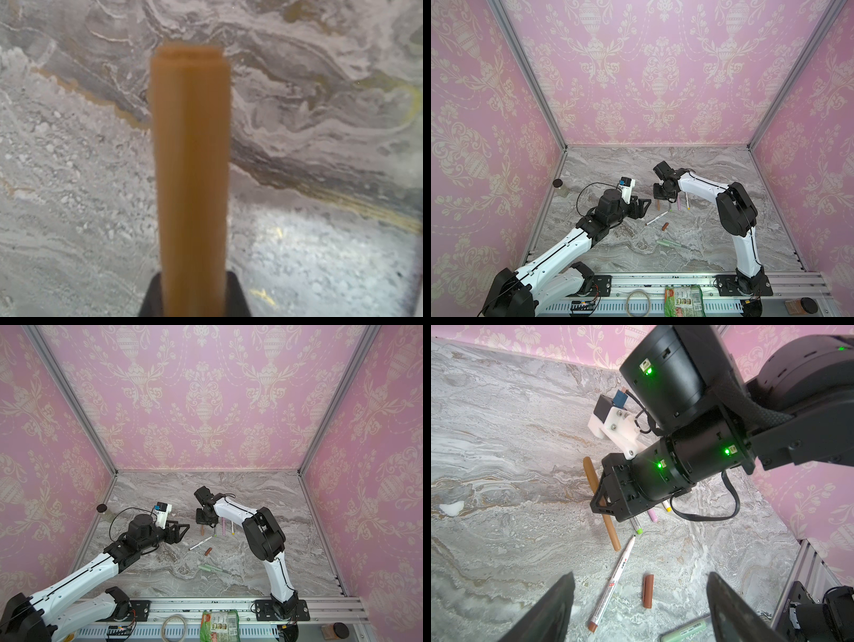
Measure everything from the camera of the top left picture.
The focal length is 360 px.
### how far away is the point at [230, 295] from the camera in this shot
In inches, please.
3.5 inches from the camera.

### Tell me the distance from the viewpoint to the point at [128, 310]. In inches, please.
Around 6.0 inches.

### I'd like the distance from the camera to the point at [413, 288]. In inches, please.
I'd estimate 4.6 inches.

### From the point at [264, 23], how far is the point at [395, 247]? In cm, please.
Around 7.2 centimeters.

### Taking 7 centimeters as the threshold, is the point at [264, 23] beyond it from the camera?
yes

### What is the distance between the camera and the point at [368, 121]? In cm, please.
Maybe 10.1 centimeters.

